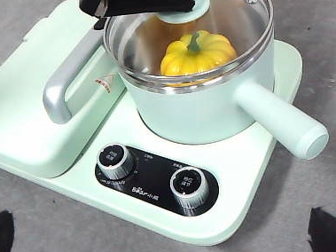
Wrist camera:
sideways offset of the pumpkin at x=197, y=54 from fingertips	3.6 centimetres right
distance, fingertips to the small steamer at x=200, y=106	24.0 centimetres
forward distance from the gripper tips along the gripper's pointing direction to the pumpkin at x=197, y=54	29.0 centimetres
